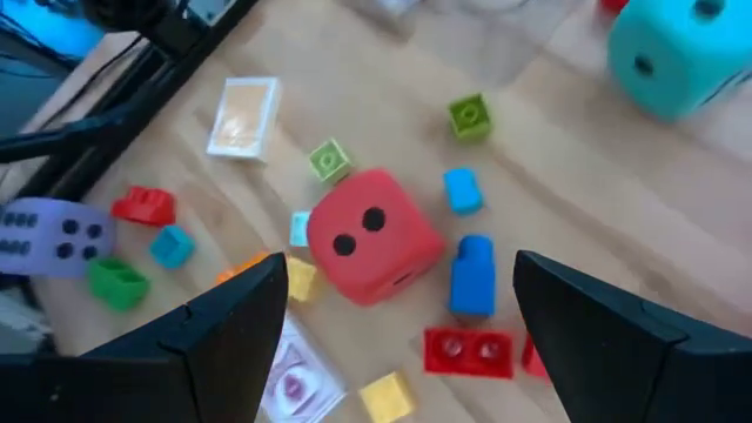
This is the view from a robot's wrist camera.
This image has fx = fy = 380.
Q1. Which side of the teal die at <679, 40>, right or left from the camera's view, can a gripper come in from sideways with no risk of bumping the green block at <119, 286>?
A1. right

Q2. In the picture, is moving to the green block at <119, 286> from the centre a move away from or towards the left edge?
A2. towards

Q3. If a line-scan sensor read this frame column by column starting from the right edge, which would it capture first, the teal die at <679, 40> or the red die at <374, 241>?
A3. the teal die

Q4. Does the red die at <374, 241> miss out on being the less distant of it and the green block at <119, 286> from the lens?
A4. no

